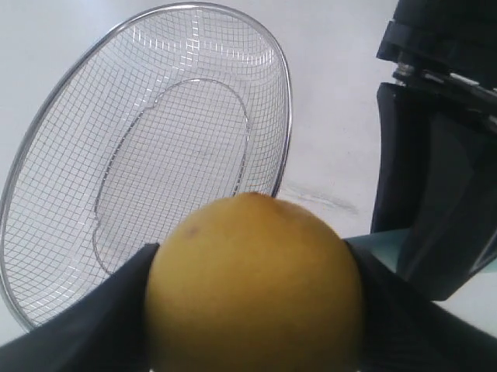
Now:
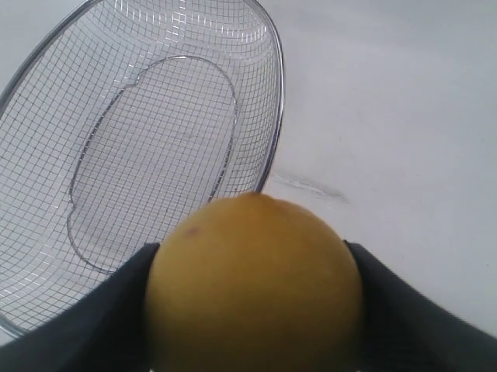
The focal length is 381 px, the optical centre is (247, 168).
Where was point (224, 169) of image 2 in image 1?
[238, 184]
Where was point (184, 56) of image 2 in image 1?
[198, 79]
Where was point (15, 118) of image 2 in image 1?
[44, 143]
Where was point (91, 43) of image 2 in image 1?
[112, 70]
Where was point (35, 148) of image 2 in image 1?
[62, 169]
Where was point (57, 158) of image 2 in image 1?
[82, 178]
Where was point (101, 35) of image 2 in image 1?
[121, 63]
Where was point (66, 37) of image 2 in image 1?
[89, 66]
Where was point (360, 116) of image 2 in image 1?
[367, 130]
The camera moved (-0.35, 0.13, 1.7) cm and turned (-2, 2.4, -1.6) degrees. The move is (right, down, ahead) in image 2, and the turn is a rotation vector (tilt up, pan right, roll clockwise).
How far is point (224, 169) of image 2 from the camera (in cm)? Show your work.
Match in image 1: (238, 184)
Lens distortion: small
Without the rotation = (238, 184) rotated by (2, -2.4, 1.6) degrees = (222, 170)
Disparity in x = 222 - 224 = -2 px, too small to triangulate
Depth: about 32.8 cm
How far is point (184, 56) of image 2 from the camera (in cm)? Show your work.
Match in image 1: (198, 79)
Lens distortion: small
Without the rotation = (198, 79) rotated by (2, -2.4, 1.6) degrees = (184, 63)
Disparity in y = 63 - 56 = 7 px, too small to triangulate
Depth: about 36.5 cm
